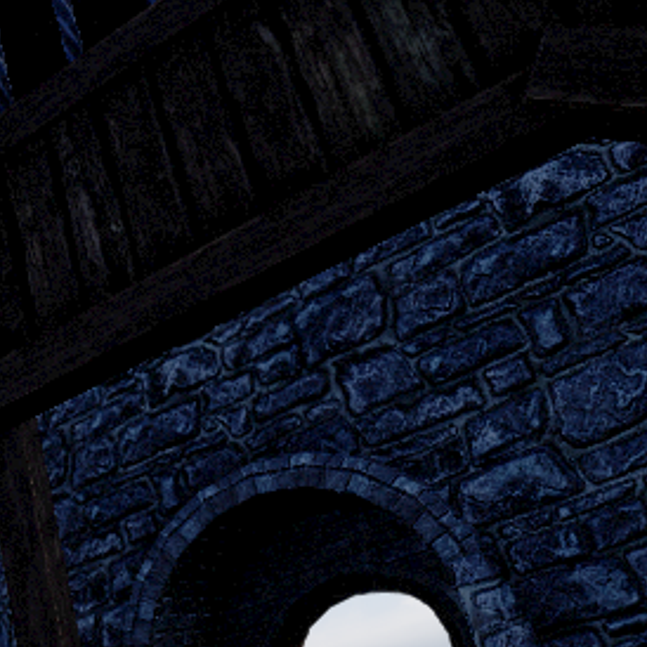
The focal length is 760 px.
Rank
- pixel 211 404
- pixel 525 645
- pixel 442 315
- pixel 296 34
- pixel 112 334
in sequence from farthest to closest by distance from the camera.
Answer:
1. pixel 211 404
2. pixel 442 315
3. pixel 525 645
4. pixel 296 34
5. pixel 112 334

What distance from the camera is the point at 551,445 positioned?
5827mm

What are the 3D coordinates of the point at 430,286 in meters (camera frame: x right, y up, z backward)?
(0.85, 0.25, -6.59)

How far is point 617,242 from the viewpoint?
619 cm

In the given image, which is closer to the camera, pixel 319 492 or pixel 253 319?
pixel 319 492

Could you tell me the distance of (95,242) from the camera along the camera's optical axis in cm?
235

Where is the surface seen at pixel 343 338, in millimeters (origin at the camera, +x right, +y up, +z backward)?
(148, -176, -6715)

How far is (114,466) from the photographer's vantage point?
281 inches

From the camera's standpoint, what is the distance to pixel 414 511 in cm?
590

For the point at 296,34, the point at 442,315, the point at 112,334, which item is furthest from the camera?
the point at 442,315

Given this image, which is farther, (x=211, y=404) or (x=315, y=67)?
(x=211, y=404)

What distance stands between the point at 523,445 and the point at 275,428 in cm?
207

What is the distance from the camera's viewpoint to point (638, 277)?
605 cm

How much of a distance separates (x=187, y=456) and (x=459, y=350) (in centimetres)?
260

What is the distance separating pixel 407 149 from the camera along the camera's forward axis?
2003 mm

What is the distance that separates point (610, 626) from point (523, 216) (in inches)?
126

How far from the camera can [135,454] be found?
708 centimetres

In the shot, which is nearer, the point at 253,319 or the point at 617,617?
the point at 617,617

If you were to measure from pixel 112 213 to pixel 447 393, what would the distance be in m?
4.30

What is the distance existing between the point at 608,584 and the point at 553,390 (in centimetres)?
146

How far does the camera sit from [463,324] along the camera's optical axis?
20.9 ft

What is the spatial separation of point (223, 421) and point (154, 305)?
15.9 feet

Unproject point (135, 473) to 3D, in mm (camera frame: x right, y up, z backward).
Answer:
(-1820, -1456, -7016)
